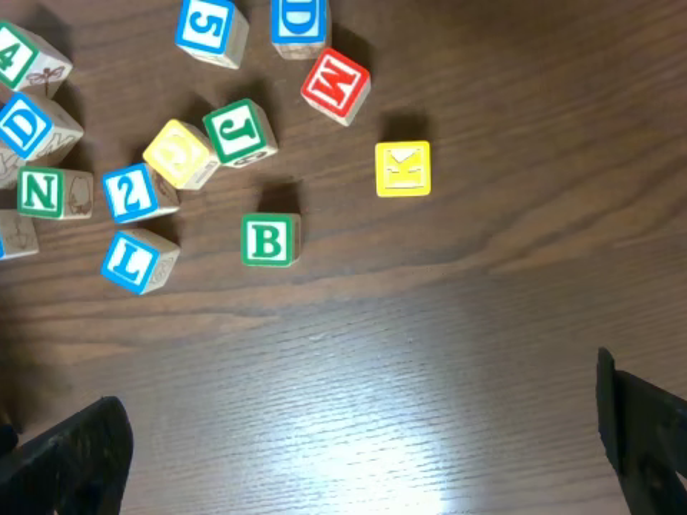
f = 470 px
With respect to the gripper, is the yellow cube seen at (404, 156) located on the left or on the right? I'd say right.
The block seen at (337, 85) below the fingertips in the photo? No.
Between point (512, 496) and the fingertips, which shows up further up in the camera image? In the camera image, the fingertips appear further up.
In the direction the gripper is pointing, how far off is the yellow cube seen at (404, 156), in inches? 7.5 in ahead.
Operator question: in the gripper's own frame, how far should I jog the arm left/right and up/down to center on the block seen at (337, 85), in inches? You'd move 0.4 in to the left and 2.0 in up.
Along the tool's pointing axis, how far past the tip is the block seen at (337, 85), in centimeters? Estimated 20.4 cm.
